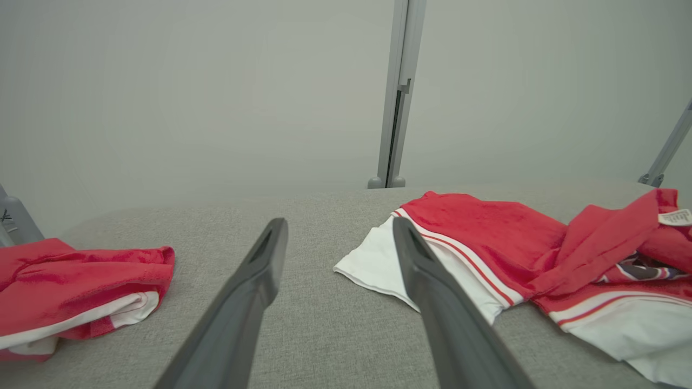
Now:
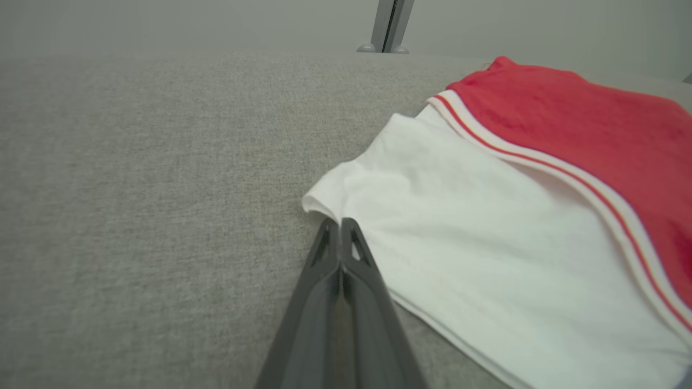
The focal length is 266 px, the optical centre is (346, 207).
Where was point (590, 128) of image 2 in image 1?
[469, 219]
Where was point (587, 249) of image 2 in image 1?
[455, 268]
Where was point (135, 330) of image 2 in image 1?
[279, 292]
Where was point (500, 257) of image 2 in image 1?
hidden
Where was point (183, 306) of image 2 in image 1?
[294, 286]
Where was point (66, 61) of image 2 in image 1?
[223, 204]
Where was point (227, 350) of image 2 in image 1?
[309, 297]
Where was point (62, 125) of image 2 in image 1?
[234, 231]
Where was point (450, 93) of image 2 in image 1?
[401, 209]
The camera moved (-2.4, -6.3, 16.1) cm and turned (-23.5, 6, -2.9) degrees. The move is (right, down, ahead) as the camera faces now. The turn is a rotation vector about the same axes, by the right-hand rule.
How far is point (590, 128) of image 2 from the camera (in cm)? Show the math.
Match in image 1: (469, 219)
Lens distortion: too large to triangulate
Depth ≈ 14.5 cm
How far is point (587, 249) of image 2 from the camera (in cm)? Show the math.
Match in image 1: (455, 268)
Lens distortion: too large to triangulate
Depth ≈ 10.8 cm
